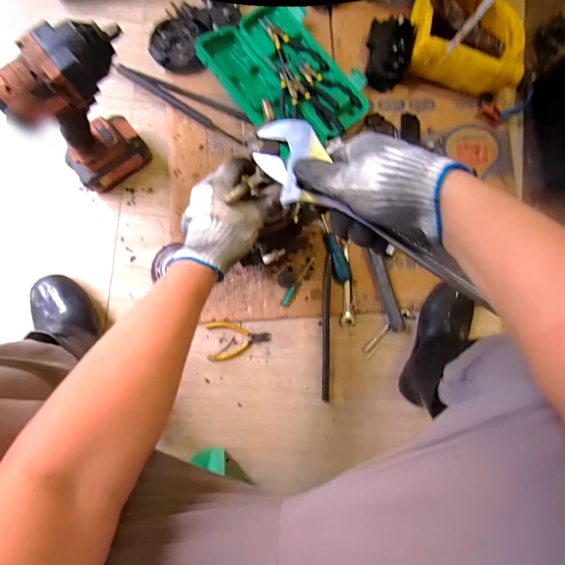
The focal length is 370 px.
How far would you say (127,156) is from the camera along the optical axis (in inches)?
24.82

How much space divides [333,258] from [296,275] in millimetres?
79

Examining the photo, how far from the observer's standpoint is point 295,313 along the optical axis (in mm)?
700

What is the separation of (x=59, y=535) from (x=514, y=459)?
32.5 cm

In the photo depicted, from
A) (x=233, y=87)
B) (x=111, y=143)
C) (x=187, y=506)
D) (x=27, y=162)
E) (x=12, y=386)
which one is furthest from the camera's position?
(x=27, y=162)

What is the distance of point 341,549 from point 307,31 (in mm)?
815

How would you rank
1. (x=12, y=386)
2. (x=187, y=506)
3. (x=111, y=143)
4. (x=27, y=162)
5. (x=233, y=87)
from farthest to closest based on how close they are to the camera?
(x=27, y=162) → (x=233, y=87) → (x=111, y=143) → (x=12, y=386) → (x=187, y=506)

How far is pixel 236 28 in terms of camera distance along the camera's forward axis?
0.700m

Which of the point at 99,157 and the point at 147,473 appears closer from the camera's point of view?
the point at 147,473

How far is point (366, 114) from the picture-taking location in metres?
0.709

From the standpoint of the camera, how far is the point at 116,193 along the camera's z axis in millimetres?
690

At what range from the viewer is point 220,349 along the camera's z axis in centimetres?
68.2

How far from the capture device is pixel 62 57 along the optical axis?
42.3cm

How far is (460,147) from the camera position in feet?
2.417

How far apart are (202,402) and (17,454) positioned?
443 millimetres

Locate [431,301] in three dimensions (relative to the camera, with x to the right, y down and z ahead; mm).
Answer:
(283, 36, 694)

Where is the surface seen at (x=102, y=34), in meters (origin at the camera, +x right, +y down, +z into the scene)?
(-0.219, -0.302, 0.441)

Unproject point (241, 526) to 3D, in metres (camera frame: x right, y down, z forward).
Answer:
(-0.035, 0.208, 0.312)

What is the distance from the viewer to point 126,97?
0.727 metres

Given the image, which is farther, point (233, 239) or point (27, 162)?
point (27, 162)

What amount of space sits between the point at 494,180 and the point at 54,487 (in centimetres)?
83.7

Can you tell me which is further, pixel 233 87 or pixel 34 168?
pixel 34 168

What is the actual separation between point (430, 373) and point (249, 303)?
1.126 ft
